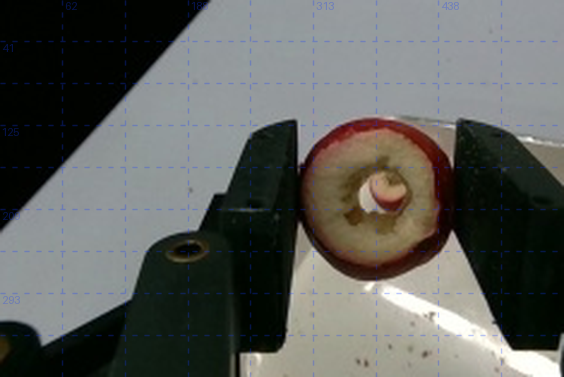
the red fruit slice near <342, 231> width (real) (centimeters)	2.3
